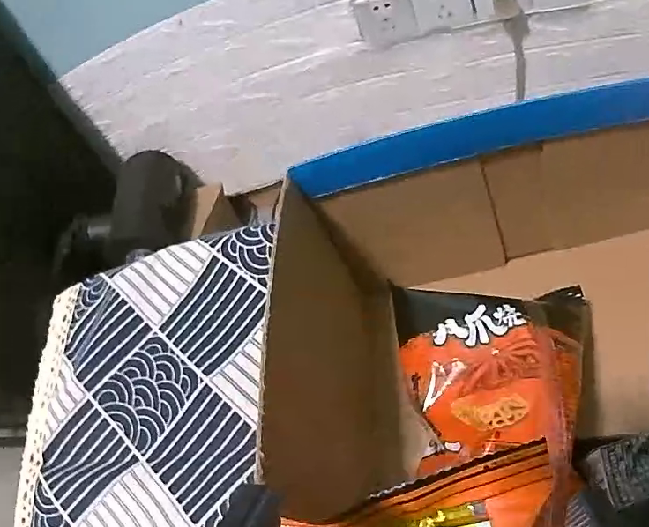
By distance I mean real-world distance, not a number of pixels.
What's the as-the-crow-flies distance from point [325, 45] to point [211, 260]? 514 millimeters
Tell me how far into the scene point [593, 500] sits, measured from the camera. 91 millimeters
Report the depth value at point [325, 45]. 793 millimeters
Say the depth of point [150, 392]. 369 millimeters
What is the true 3D distance from point [514, 512] to point [593, 500]? 56 millimeters
Between point [211, 260] and point [481, 416], which is at greater depth? Point [211, 260]
Which of these is closer to the viewer: point [514, 512] or point [146, 231]? Point [514, 512]
I'm wondering how far point [481, 416] is from point [146, 231]. 730 millimeters
